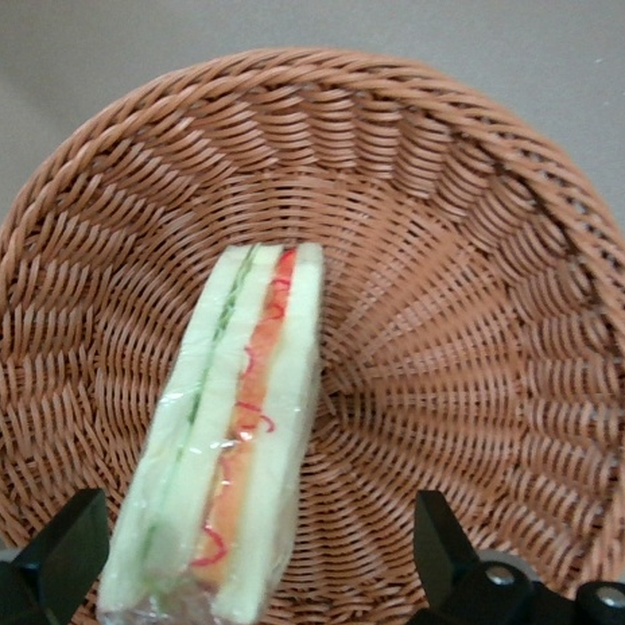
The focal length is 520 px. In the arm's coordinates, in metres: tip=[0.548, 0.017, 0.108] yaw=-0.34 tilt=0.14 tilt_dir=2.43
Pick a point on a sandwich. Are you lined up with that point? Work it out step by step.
Sandwich: pixel (226, 445)
Going straight down, the gripper lands at: (267, 492)
Error right in the picture: about -0.015 m
Error up in the picture: about 0.013 m
Picture right, in the arm's axes = (cos(yaw), sin(yaw)) = (cos(-0.34), sin(-0.34)) = (0.943, -0.333)
Picture up, in the arm's axes = (-sin(yaw), cos(yaw)) = (0.333, 0.943)
Move = error right * picture right + error up * picture up = -0.015 * (0.943, -0.333) + 0.013 * (0.333, 0.943) = (-0.010, 0.017) m
Target = tip + move = (0.548, 0.017) + (-0.010, 0.017) = (0.538, 0.034) m
Distance to move = sqrt((-0.010)^2 + 0.017^2) = 0.01972 m
Lined up (within 0.02 m)? 0.01972 < 0.02, so yes
